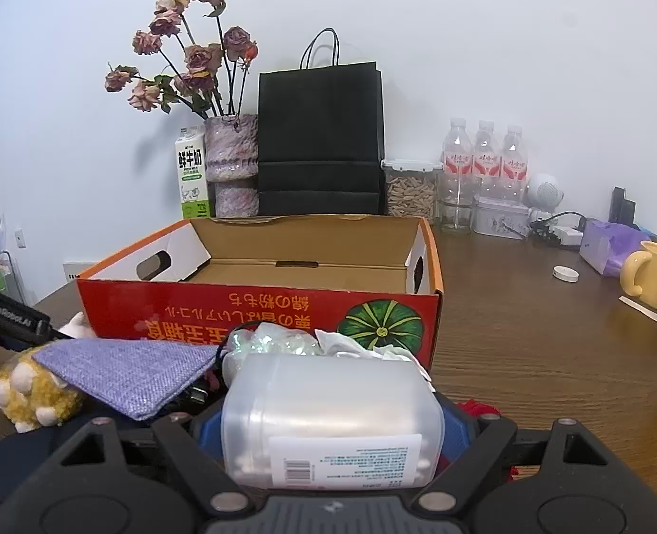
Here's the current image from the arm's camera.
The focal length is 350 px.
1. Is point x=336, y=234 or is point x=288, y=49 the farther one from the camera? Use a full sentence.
Looking at point x=336, y=234 and point x=288, y=49, the one further back is point x=288, y=49.
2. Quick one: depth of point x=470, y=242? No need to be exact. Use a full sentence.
The distance between the camera and point x=470, y=242 comes out to 0.58 meters.
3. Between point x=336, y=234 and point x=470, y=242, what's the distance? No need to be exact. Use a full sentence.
The segment joining point x=336, y=234 and point x=470, y=242 has a length of 0.26 meters.
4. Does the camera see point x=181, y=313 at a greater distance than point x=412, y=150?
No.
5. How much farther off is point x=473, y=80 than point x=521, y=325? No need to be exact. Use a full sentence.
The range offset of point x=473, y=80 beyond point x=521, y=325 is 0.33 meters.
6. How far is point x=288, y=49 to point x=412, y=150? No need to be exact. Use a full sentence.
As the crow flies, point x=288, y=49 to point x=412, y=150 is 0.38 meters.
